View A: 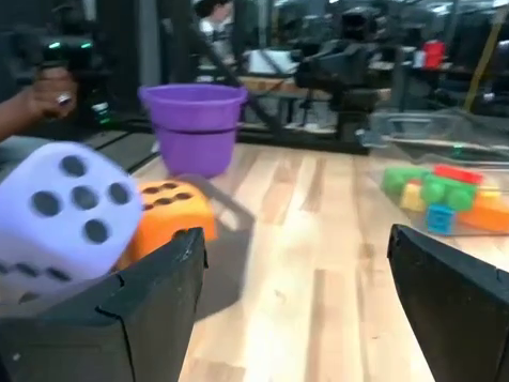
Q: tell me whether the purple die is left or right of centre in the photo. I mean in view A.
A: left
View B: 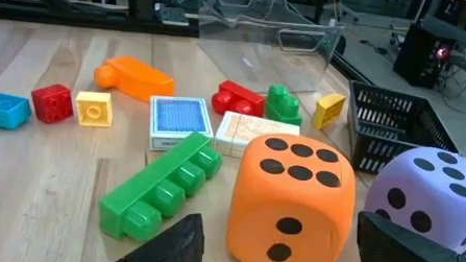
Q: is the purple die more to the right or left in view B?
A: right
